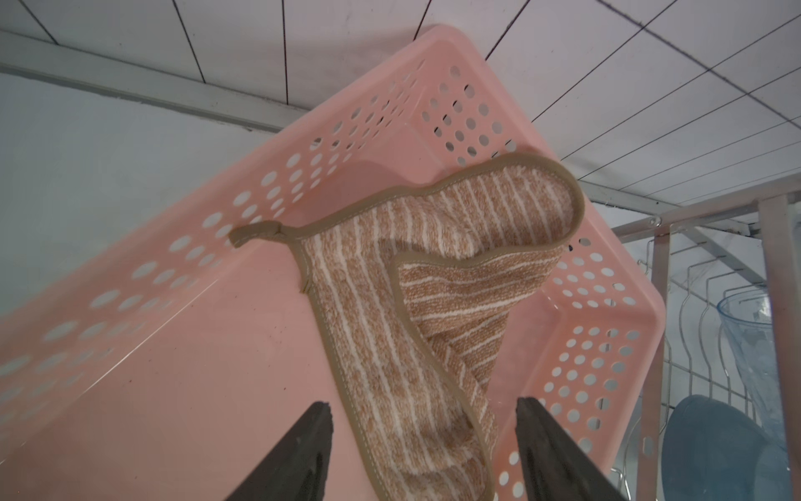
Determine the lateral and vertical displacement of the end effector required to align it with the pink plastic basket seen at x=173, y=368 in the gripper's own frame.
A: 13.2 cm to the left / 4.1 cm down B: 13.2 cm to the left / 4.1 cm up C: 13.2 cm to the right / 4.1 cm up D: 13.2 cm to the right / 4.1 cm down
A
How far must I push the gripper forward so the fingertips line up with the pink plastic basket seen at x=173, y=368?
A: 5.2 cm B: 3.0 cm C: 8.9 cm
A
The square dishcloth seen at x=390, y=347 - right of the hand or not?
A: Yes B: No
B
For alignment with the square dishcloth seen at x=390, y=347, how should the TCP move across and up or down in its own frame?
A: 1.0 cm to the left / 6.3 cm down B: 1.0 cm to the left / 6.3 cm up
A
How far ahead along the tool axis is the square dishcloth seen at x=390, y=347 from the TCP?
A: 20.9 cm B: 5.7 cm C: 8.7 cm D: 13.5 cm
C
